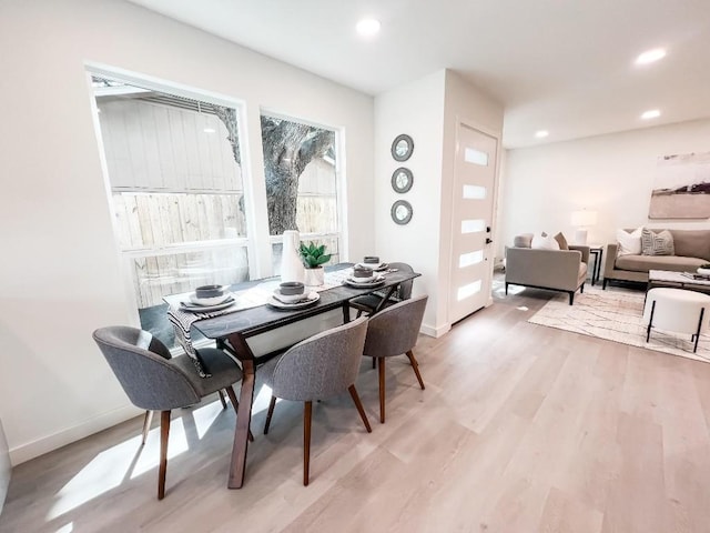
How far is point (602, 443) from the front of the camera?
171 centimetres

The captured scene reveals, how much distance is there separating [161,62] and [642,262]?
615cm

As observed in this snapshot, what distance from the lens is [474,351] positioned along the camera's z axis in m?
2.82

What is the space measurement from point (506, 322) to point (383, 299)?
184 cm

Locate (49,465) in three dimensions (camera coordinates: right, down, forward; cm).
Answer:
(-168, 110, 163)

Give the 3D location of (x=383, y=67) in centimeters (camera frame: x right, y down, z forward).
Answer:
(25, -178, 265)

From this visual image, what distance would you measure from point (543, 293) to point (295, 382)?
4.49 meters

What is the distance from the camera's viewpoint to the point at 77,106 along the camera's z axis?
1.69 meters

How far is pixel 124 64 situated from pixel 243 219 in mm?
1202

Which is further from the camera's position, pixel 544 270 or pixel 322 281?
pixel 544 270

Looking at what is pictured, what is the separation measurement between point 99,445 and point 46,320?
2.63 ft

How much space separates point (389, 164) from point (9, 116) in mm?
2824

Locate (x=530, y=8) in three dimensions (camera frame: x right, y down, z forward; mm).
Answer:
(1111, -1629, 1876)

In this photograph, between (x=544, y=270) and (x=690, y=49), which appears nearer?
(x=690, y=49)

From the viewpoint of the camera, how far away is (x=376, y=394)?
2197 millimetres

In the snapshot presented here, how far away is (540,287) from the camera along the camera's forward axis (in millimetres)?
4281

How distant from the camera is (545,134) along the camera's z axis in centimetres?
501

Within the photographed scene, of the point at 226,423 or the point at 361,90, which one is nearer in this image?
the point at 226,423

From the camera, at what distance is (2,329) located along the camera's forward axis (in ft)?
5.15

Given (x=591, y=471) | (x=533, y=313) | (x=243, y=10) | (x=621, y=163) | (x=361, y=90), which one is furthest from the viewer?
(x=621, y=163)

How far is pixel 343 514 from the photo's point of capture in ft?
4.36

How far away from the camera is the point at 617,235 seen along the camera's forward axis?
16.4ft

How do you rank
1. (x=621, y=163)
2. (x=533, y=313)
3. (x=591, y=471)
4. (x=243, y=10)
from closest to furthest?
(x=591, y=471)
(x=243, y=10)
(x=533, y=313)
(x=621, y=163)
